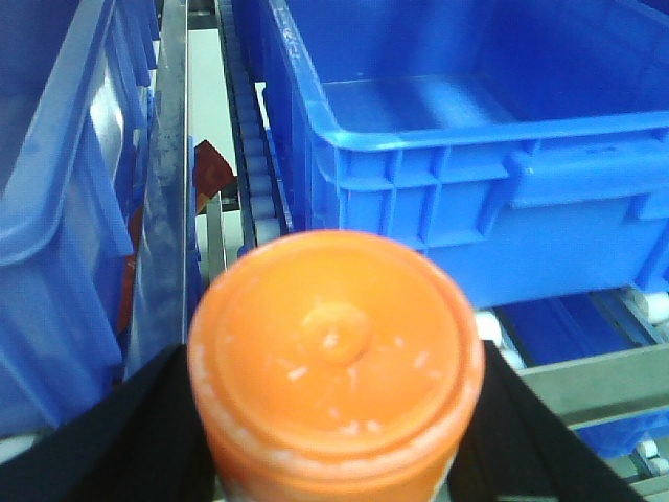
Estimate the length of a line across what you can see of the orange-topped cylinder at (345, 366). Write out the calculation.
Real size ~ 4.8 cm
Opposite edges: (188, 366), (484, 366)
Size in pixels = 484 - 188 = 296 px
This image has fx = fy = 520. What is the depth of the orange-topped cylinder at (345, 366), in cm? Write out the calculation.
Depth = focal length * real size / size in pixels = 520 * 4.8 / 296 = 8.4 cm
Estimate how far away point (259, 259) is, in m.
0.095
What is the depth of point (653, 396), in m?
0.389
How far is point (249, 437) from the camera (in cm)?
7.6
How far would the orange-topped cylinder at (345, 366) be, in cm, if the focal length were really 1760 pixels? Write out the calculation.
Depth = focal length * real size / size in pixels = 1760 * 4.8 / 296 = 28.5 cm
